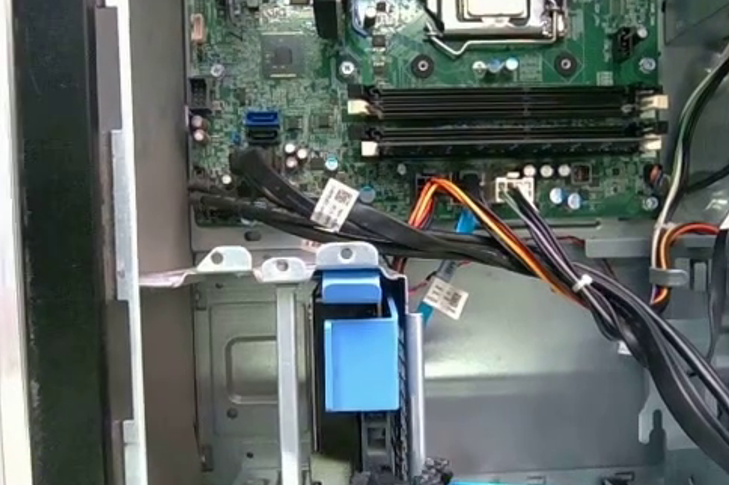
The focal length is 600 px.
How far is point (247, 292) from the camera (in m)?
0.323
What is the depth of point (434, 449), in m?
0.332
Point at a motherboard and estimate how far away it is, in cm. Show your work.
Position in the image: (389, 44)
Endpoints: (190, 58), (658, 58)
Size in pixels = 658 - 190 = 468 px
Actual size ≈ 24.6 cm
Depth = focal length * actual size / size in pixels = 600 * 24.6 / 468 = 31.5 cm
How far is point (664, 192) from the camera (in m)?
0.311
